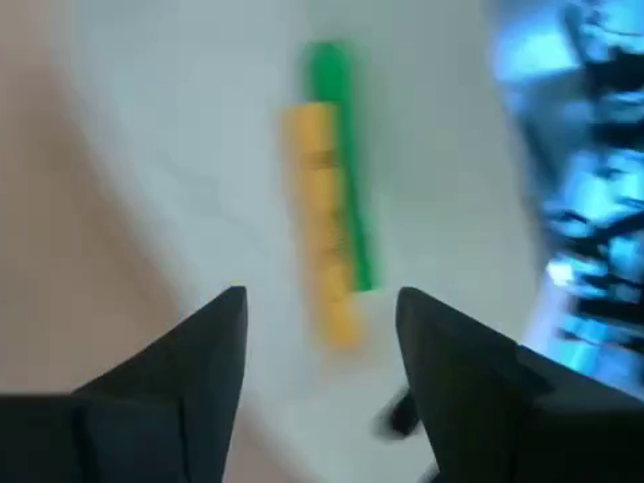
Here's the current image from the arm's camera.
How far away from the viewer does pixel column 301, row 195 sit (inches)?
=> 8.3 inches
Depth estimate for pixel column 108, row 374, please. Measure in inches.
=> 2.4 inches
Is pixel column 6, row 77 more distant from the camera than 10 inches? Reply YES or NO.
=> NO
How far back from the lens is pixel column 211, row 242 (inches)?
=> 7.2 inches
Is it more than 10 inches from the camera to pixel column 142, row 158? Reply YES or NO.
=> NO
How far off is pixel column 128, row 191 from whoever took this picture (inches)?
=> 6.3 inches
